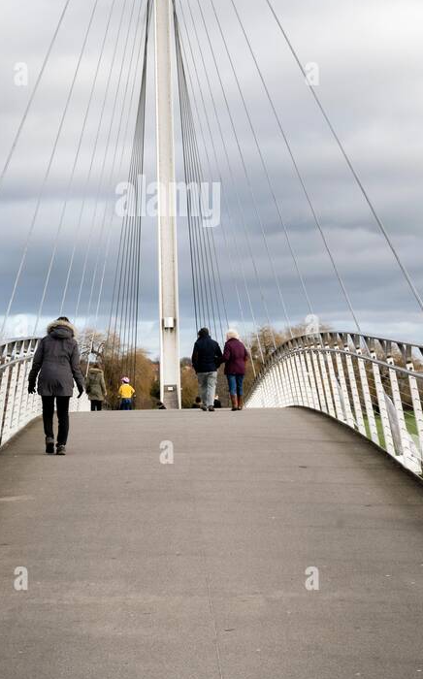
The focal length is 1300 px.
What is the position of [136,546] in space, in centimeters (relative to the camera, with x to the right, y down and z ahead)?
(-45, 124, 791)

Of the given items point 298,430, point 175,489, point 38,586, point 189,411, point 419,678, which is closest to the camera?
point 419,678

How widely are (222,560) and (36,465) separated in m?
4.63

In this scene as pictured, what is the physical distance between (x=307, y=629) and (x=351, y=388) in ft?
31.9

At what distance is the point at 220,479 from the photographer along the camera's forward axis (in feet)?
34.7

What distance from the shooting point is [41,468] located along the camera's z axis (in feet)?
38.1

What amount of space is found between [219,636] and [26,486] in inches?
184

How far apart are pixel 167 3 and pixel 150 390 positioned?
4473cm

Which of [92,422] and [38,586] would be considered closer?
[38,586]

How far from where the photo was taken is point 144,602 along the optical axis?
6.59 meters

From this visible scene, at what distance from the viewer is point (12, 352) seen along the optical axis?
15.7 metres

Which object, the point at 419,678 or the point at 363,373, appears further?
the point at 363,373

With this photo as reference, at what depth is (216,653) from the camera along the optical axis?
18.9 feet

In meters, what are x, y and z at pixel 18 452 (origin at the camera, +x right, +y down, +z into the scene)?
(-1.92, 1.12, 13.01)

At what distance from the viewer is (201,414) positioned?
18.4 m

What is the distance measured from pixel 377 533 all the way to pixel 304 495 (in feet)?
4.76

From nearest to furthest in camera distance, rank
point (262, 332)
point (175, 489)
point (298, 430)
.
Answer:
point (175, 489), point (298, 430), point (262, 332)

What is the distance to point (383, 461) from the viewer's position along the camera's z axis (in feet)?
39.9

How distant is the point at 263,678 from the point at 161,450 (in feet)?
23.8

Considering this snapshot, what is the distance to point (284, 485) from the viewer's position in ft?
33.9

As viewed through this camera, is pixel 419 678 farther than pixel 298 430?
No

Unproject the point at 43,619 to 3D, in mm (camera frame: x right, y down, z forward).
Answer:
(-808, 1338, 6319)

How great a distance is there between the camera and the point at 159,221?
30652mm
